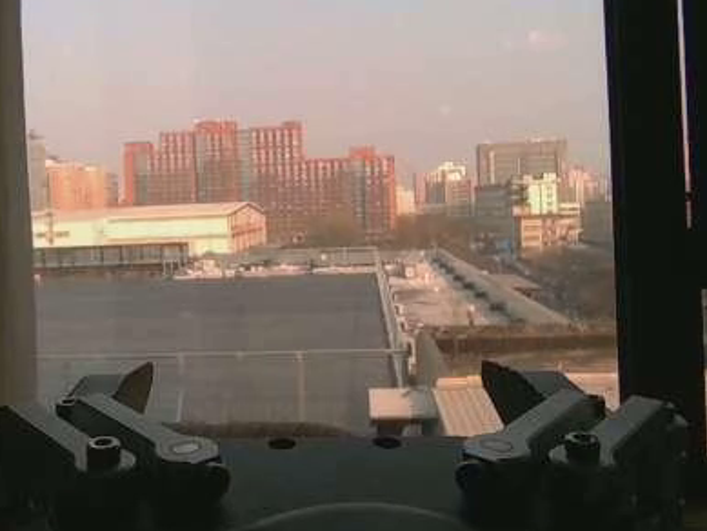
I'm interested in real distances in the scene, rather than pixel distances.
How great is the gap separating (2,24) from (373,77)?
68.4cm

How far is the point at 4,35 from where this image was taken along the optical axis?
1.21m

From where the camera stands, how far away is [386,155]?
1374 mm

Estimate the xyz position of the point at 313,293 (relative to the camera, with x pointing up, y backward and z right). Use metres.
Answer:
(-0.054, -1.408, -0.080)

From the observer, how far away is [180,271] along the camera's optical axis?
139.0cm

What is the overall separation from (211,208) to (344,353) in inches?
15.11

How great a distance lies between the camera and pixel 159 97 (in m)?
1.33

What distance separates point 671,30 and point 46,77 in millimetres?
1170

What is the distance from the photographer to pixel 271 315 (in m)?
1.41

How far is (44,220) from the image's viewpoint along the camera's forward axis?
1.36 metres

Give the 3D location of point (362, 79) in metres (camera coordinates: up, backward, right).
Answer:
(0.354, -1.351, 0.016)

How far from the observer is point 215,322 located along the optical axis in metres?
1.41

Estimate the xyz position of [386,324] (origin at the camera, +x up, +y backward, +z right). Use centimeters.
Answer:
(-11.3, -142.0, 6.0)

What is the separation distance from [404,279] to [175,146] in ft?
1.68

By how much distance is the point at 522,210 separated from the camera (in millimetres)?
1397

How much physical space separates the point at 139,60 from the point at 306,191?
407 mm

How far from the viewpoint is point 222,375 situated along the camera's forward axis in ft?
4.68

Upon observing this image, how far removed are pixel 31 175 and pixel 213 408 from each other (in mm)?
582
